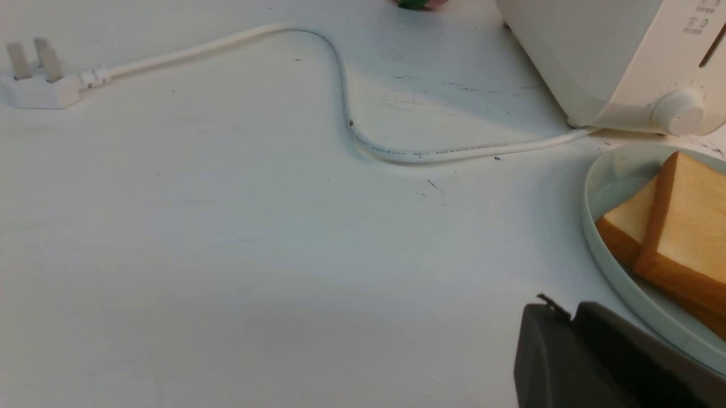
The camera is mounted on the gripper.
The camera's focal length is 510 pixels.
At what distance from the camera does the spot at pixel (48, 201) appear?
24.8 centimeters
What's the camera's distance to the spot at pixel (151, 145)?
29.0 centimeters
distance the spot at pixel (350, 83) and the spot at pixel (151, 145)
15.1 centimeters
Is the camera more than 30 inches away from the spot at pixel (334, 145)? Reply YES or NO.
NO
